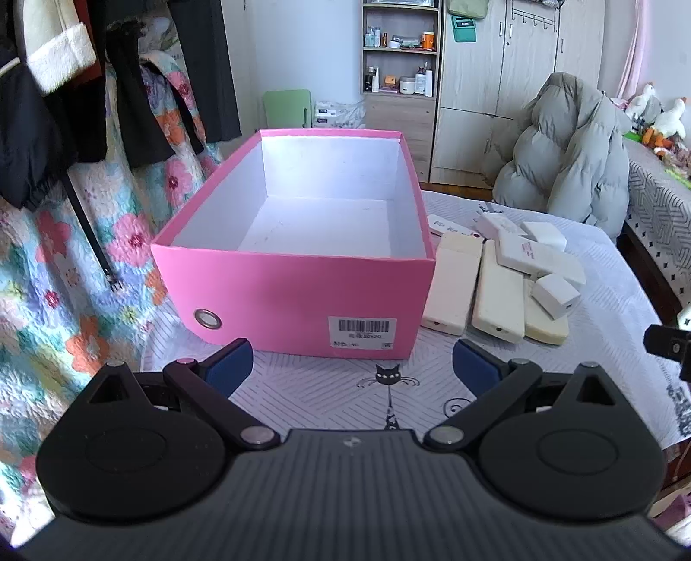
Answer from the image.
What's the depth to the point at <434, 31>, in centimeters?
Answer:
approximately 157.8 centimeters
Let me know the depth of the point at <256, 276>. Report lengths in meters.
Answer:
approximately 0.209 meters
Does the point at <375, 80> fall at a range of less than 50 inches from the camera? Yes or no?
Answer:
no
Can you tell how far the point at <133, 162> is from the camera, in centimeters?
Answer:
approximately 74.9 centimeters
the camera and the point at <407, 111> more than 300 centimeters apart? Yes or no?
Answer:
no
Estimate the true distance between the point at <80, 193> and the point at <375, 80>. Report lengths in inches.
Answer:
approximately 71.7 inches
